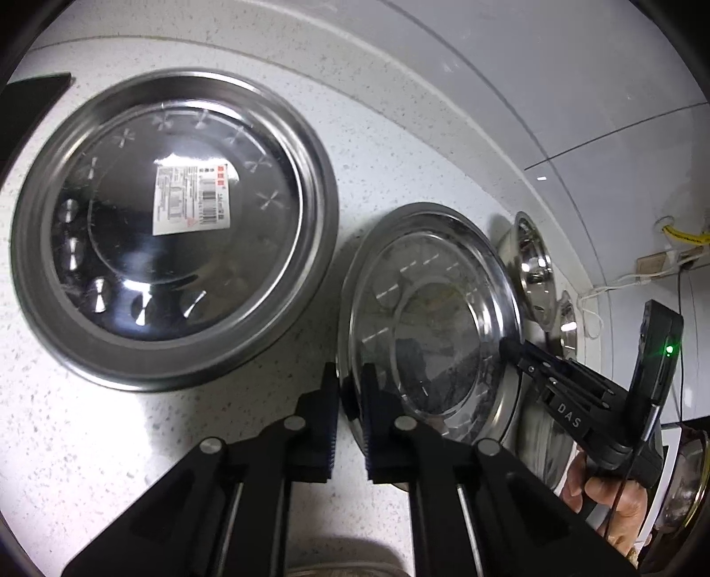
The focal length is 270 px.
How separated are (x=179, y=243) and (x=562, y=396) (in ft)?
0.76

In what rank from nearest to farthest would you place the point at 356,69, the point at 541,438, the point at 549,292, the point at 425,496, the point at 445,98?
the point at 425,496, the point at 356,69, the point at 445,98, the point at 541,438, the point at 549,292

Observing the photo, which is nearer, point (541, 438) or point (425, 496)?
point (425, 496)

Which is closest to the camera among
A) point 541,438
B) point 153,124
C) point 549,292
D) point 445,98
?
point 153,124

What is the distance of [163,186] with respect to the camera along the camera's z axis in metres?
0.10

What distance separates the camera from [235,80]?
0.11 metres

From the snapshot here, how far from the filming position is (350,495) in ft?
0.41

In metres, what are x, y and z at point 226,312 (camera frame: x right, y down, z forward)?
(-0.054, 0.006, 0.110)

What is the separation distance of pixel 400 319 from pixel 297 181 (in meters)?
0.10

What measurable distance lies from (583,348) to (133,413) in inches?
32.39

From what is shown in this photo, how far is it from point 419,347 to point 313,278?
0.272ft

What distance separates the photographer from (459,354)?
0.18m

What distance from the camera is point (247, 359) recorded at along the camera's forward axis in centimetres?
10.1

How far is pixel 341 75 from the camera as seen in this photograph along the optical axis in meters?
0.16

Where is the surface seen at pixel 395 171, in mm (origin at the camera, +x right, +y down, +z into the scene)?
(33, -96, 188)

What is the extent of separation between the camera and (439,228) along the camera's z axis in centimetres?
17.6

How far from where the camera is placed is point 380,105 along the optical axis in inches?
7.35

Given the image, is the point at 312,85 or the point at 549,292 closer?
the point at 312,85

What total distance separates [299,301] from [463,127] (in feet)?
0.70

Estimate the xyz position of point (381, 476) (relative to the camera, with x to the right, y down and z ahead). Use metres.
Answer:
(0.009, 0.052, 0.067)

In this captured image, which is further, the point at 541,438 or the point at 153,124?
the point at 541,438

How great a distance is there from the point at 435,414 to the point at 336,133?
0.20 metres

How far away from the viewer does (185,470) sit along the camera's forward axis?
5.2 cm
